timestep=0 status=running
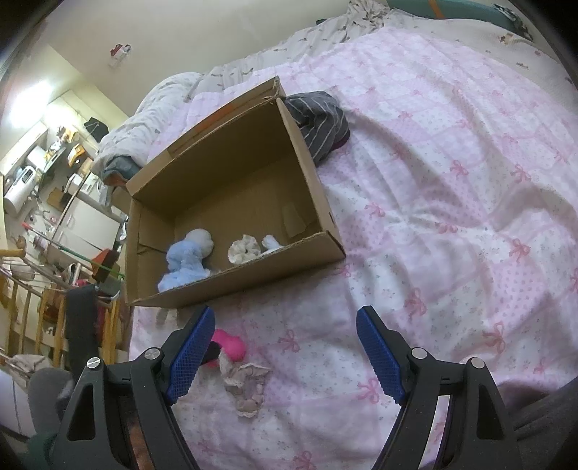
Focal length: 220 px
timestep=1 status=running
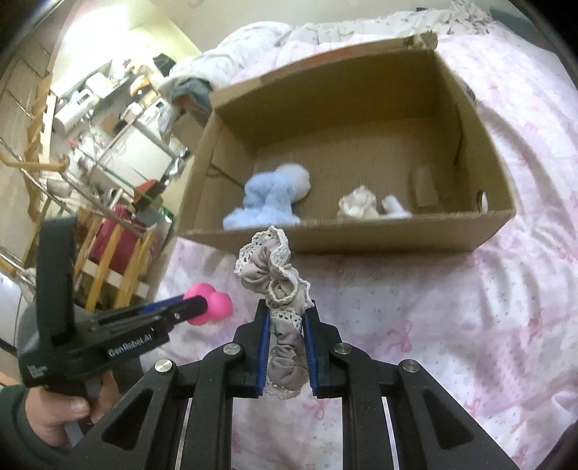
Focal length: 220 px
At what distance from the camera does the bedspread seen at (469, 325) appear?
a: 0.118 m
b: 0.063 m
a
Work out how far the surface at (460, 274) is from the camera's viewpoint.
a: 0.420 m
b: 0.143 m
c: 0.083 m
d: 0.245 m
b
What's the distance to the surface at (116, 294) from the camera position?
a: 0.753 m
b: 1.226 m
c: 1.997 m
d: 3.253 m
b
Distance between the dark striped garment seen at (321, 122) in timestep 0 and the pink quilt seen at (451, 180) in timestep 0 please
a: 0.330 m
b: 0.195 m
b
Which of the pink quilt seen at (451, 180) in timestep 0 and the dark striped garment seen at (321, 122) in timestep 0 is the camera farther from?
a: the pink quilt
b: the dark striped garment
b
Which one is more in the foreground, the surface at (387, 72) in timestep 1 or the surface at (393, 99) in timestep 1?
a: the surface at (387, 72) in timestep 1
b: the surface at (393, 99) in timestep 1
a
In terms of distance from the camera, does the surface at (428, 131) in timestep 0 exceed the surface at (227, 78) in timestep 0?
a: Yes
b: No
b
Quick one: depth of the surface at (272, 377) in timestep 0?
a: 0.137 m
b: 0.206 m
b
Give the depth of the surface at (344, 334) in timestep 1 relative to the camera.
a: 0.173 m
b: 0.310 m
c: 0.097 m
a
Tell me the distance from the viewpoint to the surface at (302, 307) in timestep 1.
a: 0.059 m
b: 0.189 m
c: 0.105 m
c
